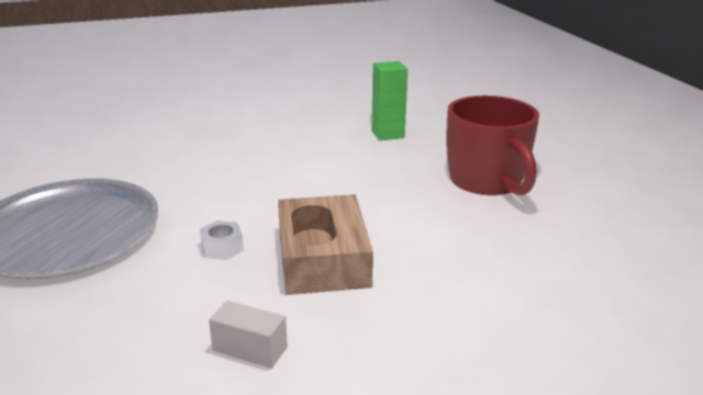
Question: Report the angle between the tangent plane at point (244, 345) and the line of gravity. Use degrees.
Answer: 0°

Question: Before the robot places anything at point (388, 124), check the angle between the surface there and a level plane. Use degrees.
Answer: 90°

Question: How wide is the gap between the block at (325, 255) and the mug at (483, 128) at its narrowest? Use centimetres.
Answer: 12.0 centimetres

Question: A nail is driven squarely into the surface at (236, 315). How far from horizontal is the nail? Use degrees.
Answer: 90°

